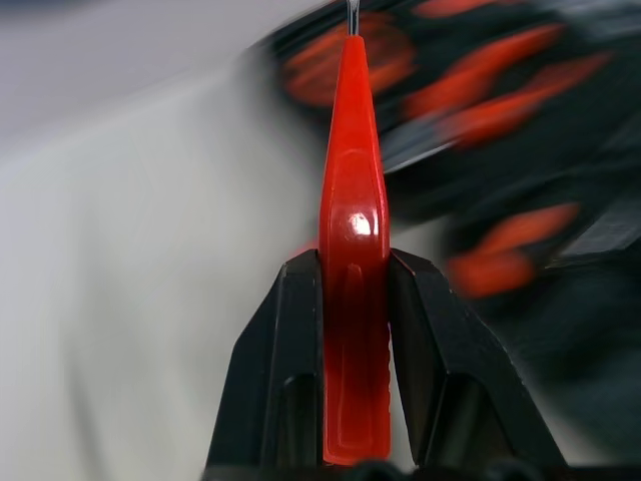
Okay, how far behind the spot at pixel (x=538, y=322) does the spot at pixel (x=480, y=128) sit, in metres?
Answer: 0.038
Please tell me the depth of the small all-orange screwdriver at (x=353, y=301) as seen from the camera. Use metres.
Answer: 0.089
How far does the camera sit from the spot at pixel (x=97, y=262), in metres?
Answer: 0.171
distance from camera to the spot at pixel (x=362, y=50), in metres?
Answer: 0.112
